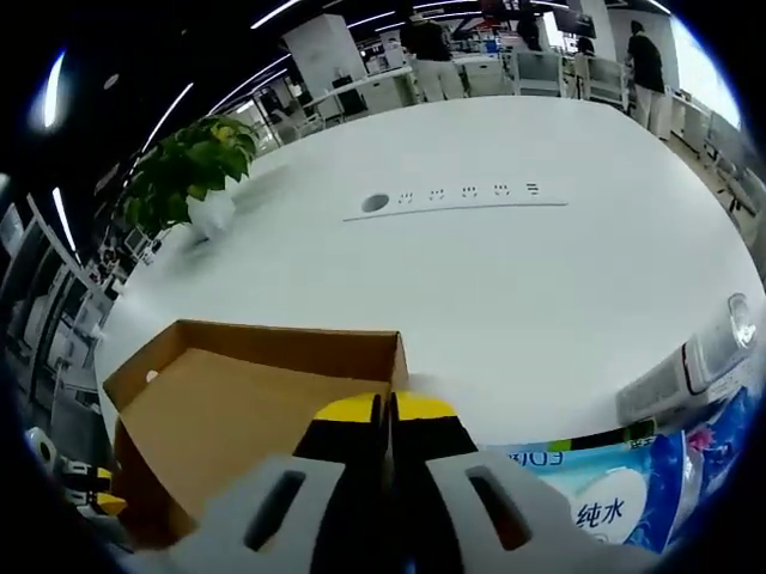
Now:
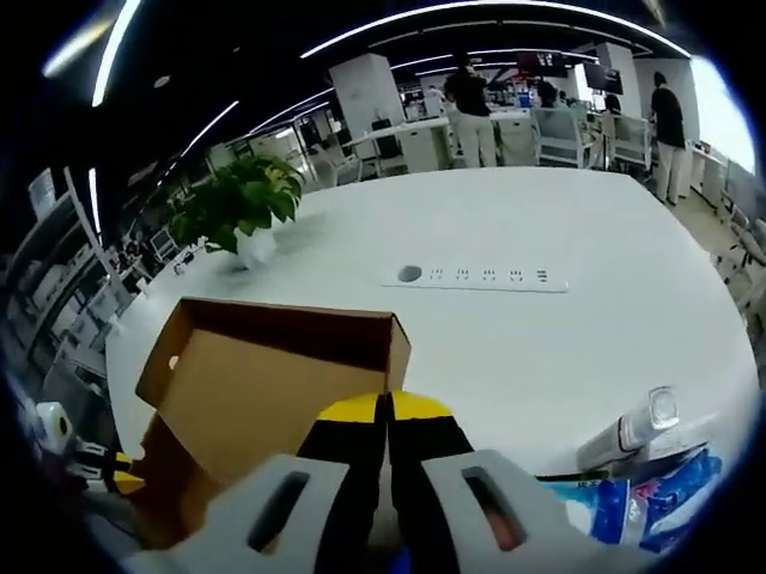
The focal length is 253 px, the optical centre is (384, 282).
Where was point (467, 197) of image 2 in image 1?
[435, 126]
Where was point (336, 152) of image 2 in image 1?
[299, 115]
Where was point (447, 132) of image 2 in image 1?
[410, 80]
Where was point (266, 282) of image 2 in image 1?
[226, 248]
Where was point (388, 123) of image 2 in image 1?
[349, 80]
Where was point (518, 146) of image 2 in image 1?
[487, 88]
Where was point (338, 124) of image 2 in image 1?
[298, 88]
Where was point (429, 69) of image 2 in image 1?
[388, 24]
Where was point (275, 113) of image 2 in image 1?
[233, 88]
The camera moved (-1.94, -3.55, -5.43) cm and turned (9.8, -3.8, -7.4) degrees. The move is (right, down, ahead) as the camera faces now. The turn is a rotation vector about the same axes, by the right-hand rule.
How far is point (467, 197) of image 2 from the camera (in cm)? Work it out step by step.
Same point in image 1: (435, 126)
Lens distortion: too large to triangulate
Depth ≈ 58.4 cm
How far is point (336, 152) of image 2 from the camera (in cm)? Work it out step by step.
Same point in image 1: (299, 115)
Lens distortion: too large to triangulate
Depth ≈ 479.0 cm
